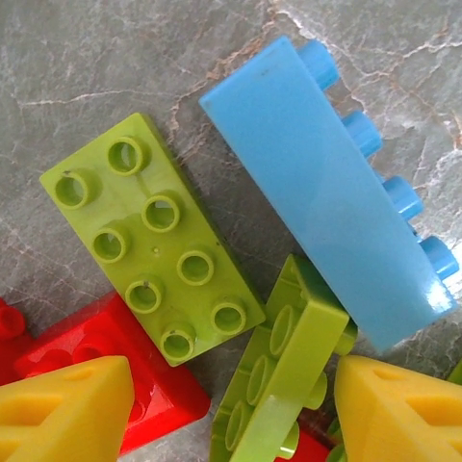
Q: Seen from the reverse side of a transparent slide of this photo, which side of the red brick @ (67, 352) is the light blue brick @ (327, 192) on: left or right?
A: left
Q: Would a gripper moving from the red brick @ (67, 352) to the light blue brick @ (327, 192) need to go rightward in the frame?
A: yes
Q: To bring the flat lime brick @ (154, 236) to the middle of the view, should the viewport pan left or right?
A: left
